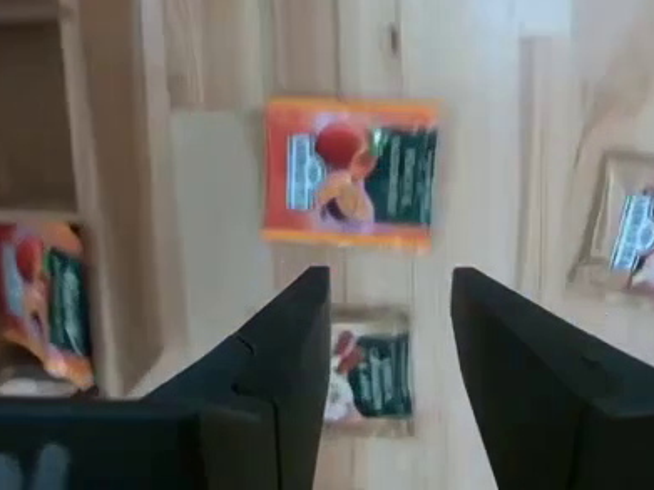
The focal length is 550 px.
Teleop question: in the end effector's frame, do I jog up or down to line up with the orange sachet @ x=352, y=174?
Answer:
down
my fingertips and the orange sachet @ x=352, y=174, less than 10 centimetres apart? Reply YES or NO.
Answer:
NO
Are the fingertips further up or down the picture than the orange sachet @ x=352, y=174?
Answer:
down
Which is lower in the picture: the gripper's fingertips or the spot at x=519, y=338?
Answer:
the spot at x=519, y=338
